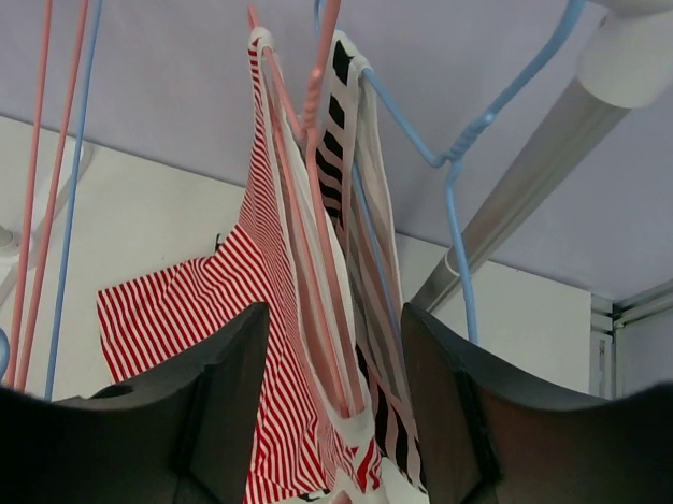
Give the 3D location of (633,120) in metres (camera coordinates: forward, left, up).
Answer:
(0.373, -0.267, 0.118)

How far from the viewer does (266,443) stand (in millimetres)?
493

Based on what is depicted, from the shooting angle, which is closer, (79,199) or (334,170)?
(334,170)

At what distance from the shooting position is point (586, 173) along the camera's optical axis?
0.445 metres

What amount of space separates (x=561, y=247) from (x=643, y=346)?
0.199 metres

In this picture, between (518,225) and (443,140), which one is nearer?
(518,225)

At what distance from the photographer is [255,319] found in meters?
0.122

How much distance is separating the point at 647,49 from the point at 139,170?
0.677 metres

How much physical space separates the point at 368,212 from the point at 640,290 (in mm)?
537

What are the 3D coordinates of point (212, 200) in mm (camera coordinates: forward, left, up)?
(647, 191, 79)

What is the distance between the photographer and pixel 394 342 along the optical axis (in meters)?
0.284

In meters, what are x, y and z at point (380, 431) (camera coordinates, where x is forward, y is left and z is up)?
(0.345, -0.036, -0.148)

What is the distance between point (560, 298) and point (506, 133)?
0.329 metres

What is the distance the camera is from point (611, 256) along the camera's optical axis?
56.1cm

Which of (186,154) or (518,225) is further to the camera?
(186,154)

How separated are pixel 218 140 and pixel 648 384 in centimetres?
68.3

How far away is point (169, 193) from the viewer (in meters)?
0.644

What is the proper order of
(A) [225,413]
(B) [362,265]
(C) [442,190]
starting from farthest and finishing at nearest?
(C) [442,190] > (B) [362,265] > (A) [225,413]

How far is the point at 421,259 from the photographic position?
637mm

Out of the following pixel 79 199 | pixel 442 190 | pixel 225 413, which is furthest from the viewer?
pixel 79 199

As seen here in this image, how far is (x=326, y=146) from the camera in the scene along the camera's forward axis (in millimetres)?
343

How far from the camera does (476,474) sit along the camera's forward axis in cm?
6.9

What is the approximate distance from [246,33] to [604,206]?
1.423 ft
